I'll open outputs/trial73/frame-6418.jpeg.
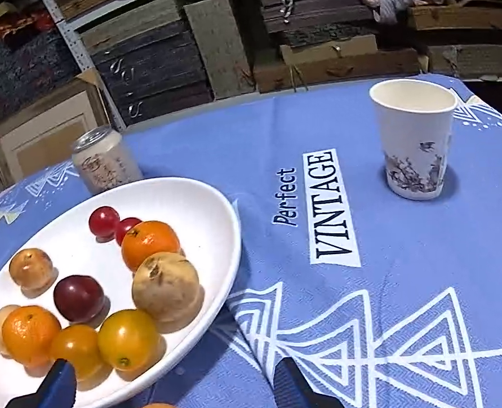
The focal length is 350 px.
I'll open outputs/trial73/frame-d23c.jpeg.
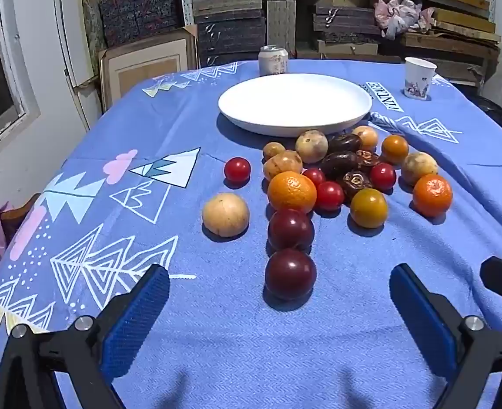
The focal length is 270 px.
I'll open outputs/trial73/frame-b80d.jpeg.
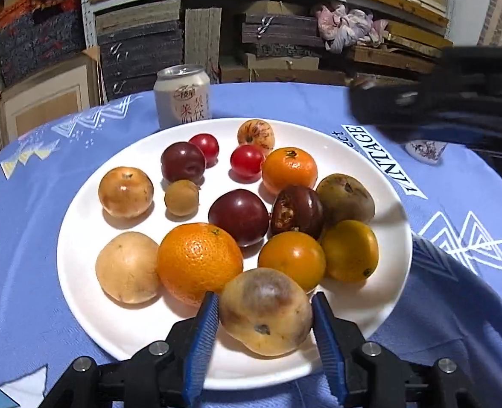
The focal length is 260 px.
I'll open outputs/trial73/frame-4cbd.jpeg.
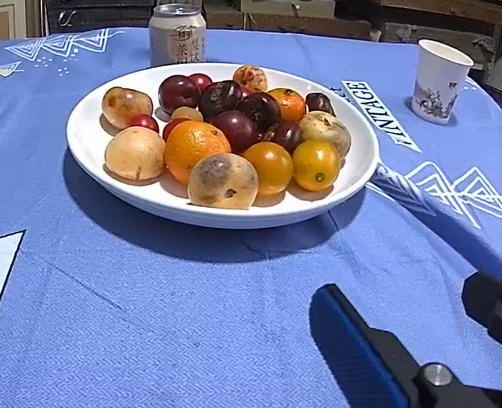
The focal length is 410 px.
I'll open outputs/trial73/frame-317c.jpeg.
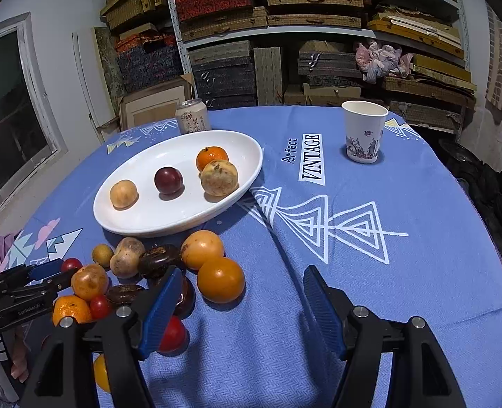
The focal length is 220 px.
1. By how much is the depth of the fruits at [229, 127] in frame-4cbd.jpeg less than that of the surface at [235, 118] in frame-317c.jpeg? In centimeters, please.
18 centimetres.
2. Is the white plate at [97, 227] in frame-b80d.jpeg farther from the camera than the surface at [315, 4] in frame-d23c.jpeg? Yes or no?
No.
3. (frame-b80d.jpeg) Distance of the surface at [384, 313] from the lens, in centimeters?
11 centimetres.
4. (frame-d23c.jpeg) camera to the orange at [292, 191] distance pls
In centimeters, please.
24 centimetres.
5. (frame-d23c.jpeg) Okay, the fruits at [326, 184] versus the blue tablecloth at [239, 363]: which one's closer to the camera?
The blue tablecloth.
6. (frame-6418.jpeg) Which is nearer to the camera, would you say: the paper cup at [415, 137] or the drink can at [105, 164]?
The paper cup.
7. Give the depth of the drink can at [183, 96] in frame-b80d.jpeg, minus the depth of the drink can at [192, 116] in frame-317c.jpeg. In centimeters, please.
-11 centimetres.
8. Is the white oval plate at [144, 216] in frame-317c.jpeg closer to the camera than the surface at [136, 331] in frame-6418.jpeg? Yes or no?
No.
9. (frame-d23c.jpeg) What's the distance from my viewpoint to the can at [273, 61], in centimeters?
50 centimetres.
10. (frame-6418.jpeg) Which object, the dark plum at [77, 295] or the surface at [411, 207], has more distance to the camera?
The surface at [411, 207].
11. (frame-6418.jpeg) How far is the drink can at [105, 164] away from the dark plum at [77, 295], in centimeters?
17 centimetres.
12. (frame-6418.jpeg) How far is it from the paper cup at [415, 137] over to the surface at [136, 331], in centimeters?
23 centimetres.
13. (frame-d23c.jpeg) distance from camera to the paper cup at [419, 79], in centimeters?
42 centimetres.
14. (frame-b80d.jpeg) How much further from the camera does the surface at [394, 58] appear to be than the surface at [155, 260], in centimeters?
88 centimetres.
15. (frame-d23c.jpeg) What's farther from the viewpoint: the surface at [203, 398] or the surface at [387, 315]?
The surface at [387, 315].
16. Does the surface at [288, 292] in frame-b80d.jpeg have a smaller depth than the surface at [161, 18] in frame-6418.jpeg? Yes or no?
Yes.
